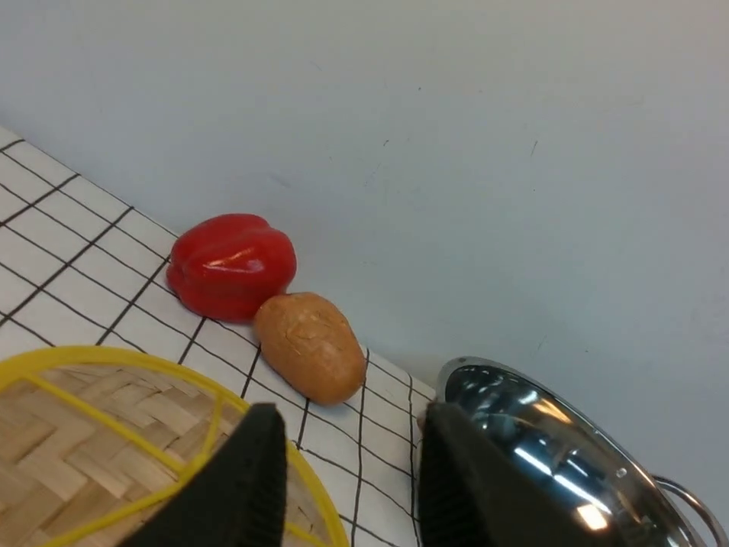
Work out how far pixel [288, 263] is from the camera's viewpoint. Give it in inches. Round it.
20 inches.
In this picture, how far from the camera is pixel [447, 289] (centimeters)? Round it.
60 centimeters.
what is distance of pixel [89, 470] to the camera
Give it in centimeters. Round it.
30 centimeters.
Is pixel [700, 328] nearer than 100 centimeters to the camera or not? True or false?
True.
